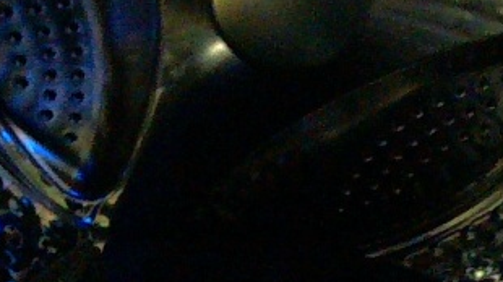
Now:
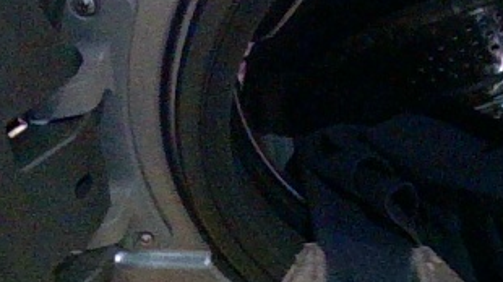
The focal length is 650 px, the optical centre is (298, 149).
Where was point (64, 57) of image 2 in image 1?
out of view
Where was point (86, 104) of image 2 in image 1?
out of view
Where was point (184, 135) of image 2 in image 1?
out of view
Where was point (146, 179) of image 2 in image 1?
out of view
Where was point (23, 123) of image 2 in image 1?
out of view
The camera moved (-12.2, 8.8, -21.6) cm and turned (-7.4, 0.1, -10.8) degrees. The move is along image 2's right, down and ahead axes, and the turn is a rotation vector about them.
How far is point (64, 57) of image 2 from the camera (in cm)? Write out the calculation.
In image 1: out of view, so can't triangulate
Depth by eye ~ 27.9 cm
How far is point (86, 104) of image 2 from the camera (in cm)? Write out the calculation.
In image 1: out of view, so can't triangulate
Depth by eye ~ 30.4 cm
